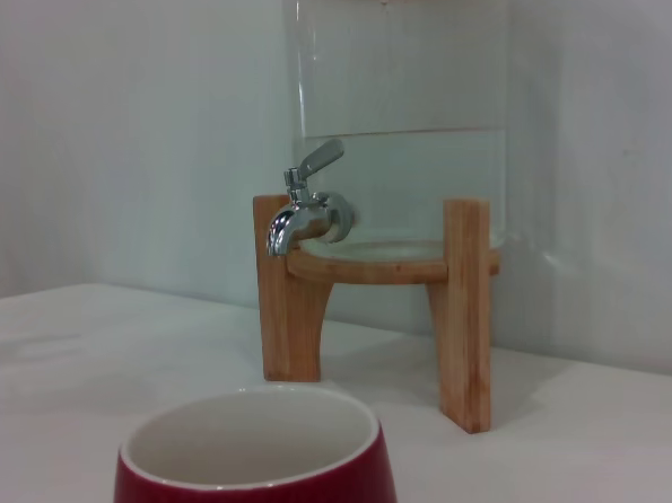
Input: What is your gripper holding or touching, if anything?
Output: Possibly the cup or bowl; contact isn't visible
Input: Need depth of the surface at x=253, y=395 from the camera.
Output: approximately 0.252 m
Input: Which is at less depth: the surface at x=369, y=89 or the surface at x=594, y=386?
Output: the surface at x=369, y=89
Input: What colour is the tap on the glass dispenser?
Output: The tap is shiny silver.
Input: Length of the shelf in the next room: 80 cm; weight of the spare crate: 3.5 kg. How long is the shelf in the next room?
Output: The shelf in the next room is 80 cm long.
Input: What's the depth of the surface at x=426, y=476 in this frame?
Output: approximately 0.365 m
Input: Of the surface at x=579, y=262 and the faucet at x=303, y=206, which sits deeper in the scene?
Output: the surface at x=579, y=262
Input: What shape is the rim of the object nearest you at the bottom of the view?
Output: Round
